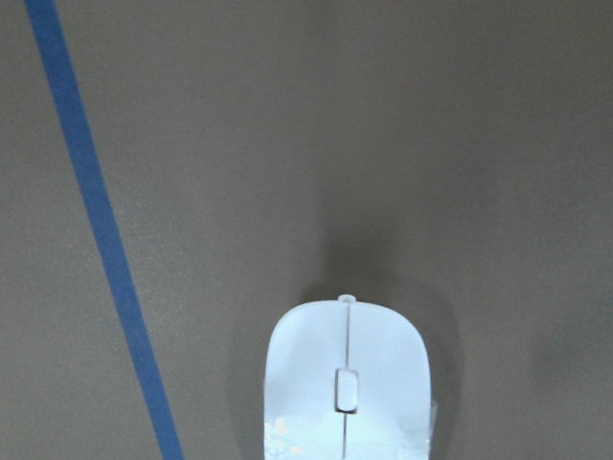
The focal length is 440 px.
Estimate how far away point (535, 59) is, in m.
0.132
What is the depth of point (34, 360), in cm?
19.8
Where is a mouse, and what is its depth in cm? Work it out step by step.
Pixel: (348, 371)
Edges: (264, 377), (429, 377)
Size in pixels = 429 - 264 = 165 px
Physical size ≈ 5.5 cm
Distance = focal length · physical size / size in pixels = 440 · 5.5 / 165 = 14.7 cm
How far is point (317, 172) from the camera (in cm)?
15.1
